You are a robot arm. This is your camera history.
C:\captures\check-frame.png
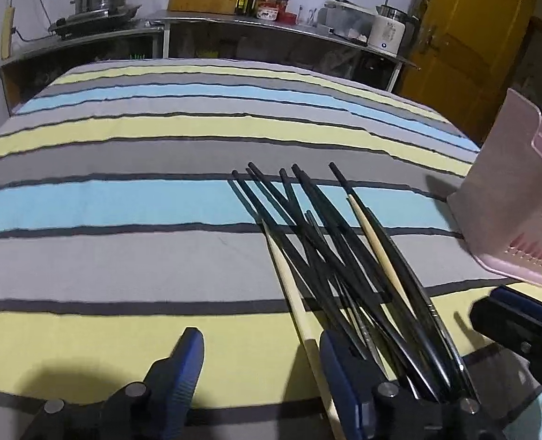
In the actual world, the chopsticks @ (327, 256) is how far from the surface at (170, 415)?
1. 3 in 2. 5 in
2.
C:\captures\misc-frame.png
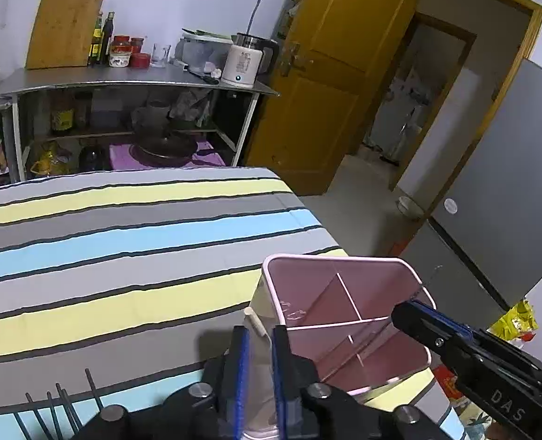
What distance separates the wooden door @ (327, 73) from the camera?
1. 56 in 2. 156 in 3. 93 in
1.
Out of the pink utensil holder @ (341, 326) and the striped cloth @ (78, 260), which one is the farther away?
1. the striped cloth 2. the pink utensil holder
1.
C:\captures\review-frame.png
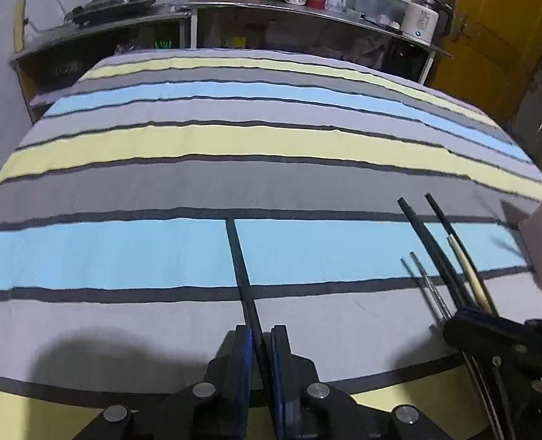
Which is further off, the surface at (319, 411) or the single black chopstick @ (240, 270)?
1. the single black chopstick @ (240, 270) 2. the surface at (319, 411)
1.
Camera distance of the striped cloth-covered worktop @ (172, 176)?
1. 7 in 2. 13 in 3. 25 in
1.
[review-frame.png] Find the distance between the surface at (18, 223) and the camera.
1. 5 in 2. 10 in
1.
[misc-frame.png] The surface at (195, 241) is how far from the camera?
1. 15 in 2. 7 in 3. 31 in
1.
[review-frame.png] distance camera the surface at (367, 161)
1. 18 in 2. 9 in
2.
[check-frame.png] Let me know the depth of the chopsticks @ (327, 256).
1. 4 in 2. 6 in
2.
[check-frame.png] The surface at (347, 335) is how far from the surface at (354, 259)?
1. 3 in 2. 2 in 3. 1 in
2.
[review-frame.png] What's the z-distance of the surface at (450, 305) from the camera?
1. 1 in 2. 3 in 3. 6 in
3.
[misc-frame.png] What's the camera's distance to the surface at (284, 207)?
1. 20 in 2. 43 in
1.
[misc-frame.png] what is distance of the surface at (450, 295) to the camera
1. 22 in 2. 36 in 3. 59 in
2.
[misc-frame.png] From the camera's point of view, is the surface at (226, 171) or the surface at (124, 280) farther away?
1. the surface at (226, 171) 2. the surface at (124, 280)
1.
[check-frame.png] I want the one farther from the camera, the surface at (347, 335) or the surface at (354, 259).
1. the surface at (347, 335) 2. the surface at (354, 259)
2.
